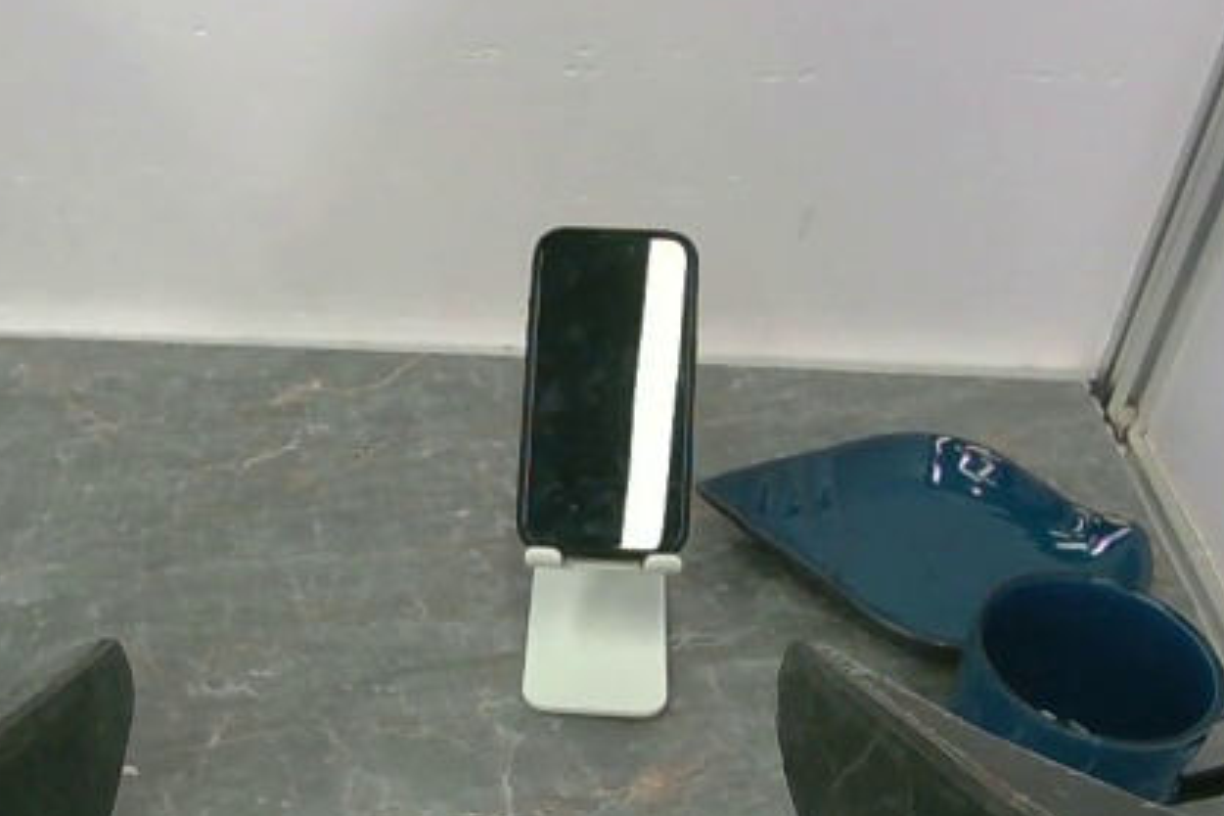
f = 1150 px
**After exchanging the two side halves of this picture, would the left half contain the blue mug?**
Yes.

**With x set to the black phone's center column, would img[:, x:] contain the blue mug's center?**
Yes.

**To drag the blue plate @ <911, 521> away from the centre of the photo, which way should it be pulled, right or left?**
Right.

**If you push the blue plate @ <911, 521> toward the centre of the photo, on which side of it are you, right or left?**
Right.

